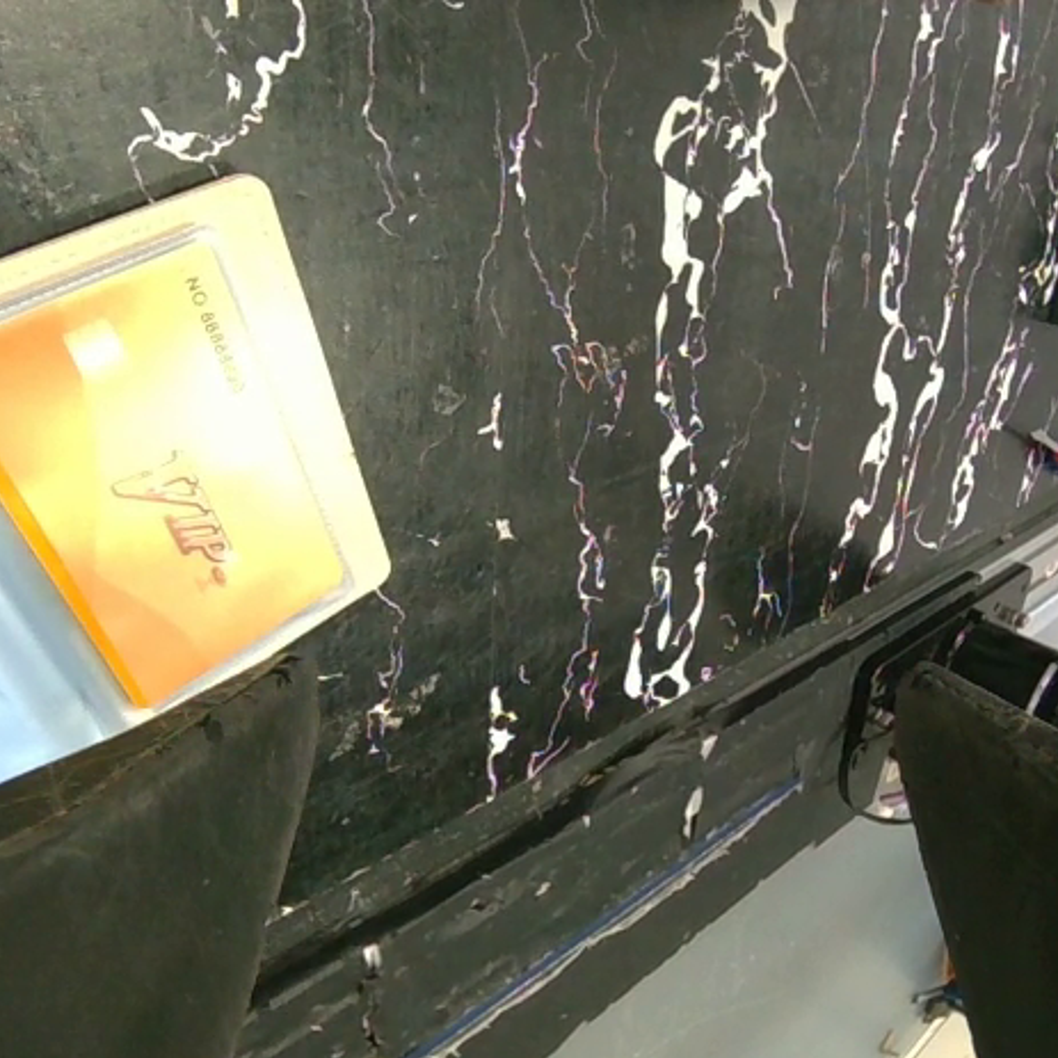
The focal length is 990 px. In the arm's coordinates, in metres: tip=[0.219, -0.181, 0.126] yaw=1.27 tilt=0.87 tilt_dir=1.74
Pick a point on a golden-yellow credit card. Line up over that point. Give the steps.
Golden-yellow credit card: pixel (99, 398)
Where the gripper would land: (255, 475)
Offset right in the image ≈ -0.026 m
Offset up in the image ≈ 0.024 m
Image right, in the arm's axes = (cos(yaw), sin(yaw)) = (cos(1.27), sin(1.27)) = (0.296, 0.955)
Image up, in the arm's axes = (-sin(yaw), cos(yaw)) = (-0.955, 0.296)
Move = offset right × image right + offset up × image up = -0.026 × (0.296, 0.955) + 0.024 × (-0.955, 0.296) = (-0.031, -0.018) m
New position = tip + move = (0.219, -0.181) + (-0.031, -0.018) = (0.188, -0.199) m
Length of the move = √((-0.031)² + (-0.018)²) = 0.036 m
Already lined up (within 0.02 m)? 0.036 ≥ 0.02, so no
